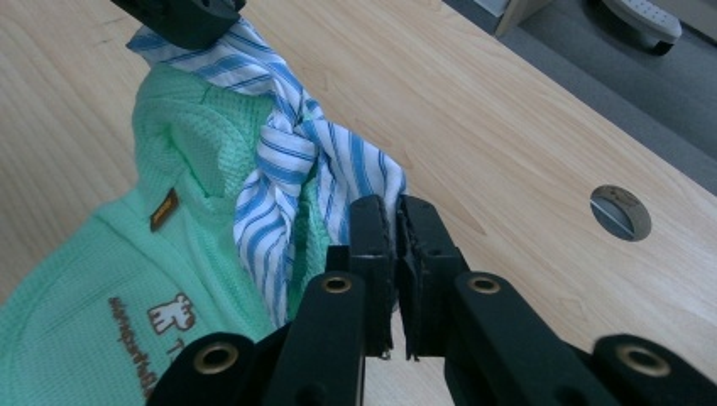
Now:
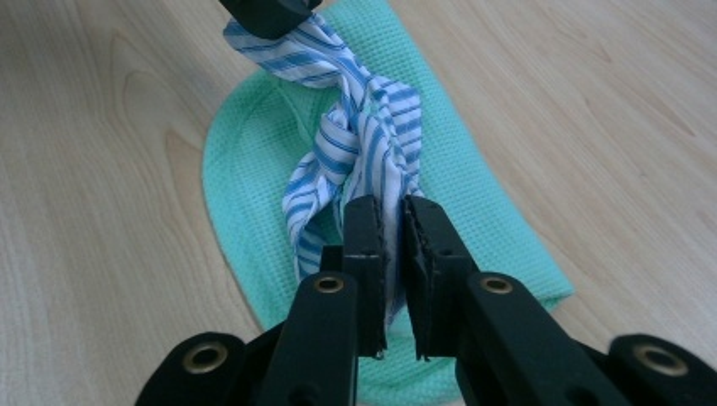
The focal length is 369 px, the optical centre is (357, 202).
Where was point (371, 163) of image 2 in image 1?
moved
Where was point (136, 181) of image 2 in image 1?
out of view
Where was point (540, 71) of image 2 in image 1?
hidden
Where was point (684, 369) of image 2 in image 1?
on the gripper
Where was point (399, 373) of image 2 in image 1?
out of view
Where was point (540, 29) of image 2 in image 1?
hidden
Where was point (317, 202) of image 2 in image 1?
moved
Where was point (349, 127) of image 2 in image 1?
moved
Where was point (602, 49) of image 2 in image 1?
[405, 155]
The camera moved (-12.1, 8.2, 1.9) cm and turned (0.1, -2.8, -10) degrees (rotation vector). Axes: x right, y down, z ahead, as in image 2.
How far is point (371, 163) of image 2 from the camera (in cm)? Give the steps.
Same point in image 1: it moved, so can't triangulate
Depth by eye ≈ 9.4 cm
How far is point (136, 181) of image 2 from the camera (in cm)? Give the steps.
Same point in image 1: out of view, so can't triangulate
Depth by eye ≈ 15.7 cm
